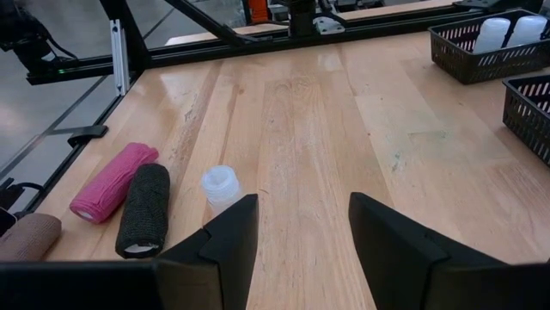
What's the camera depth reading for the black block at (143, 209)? 0.272 meters
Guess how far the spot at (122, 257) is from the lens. 0.270 meters
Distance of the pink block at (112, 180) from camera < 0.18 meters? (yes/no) No
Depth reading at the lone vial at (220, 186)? 0.247 meters
